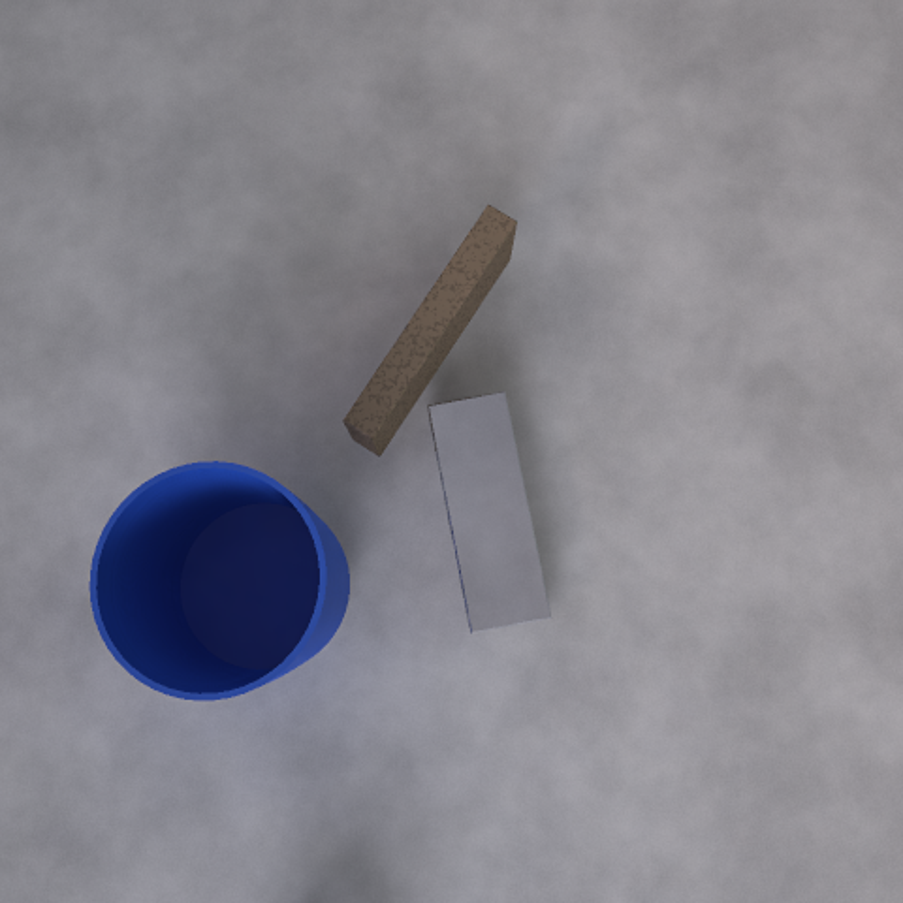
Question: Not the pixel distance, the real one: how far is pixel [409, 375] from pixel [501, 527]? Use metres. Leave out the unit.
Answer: 0.09

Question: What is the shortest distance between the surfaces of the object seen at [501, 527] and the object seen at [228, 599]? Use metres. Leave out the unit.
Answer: 0.05

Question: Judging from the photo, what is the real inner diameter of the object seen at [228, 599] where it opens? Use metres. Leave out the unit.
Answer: 0.08

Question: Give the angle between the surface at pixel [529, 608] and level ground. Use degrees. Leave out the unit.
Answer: 0

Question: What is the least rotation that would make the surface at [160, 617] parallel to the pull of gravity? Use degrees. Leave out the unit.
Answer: 1

